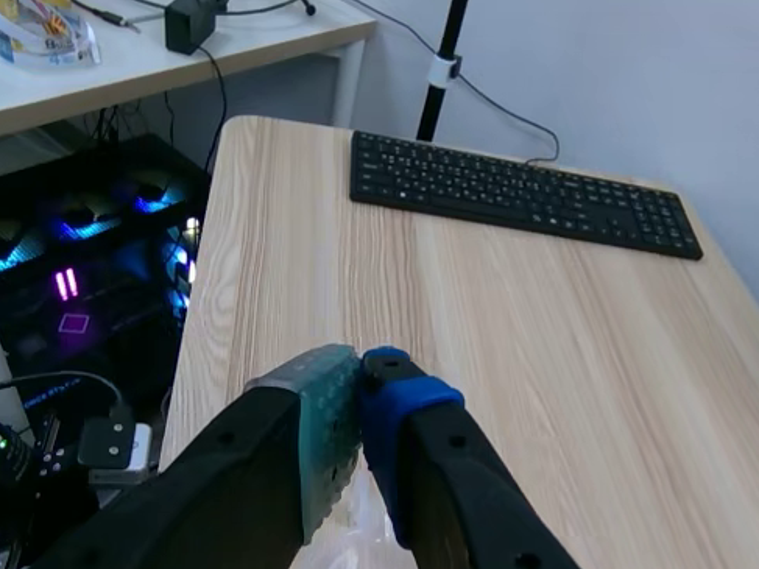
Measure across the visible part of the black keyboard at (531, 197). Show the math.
Real span ≈ 40.1 cm
Edges: (352, 165), (690, 226)
Apparent span = sqrt((690 - 352)^2 + (226 - 165)^2) = 343 px
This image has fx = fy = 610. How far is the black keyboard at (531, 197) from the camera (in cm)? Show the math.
Distance = focal length * real span / apparent span = 610 * 40.1 / 343 = 71.3 cm
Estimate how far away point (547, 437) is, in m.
0.479
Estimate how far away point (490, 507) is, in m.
0.075
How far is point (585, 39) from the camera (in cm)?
78.2
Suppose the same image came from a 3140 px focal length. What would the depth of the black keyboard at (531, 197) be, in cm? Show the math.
Distance = focal length * real span / apparent span = 3140 * 40.1 / 343 = 367.1 cm
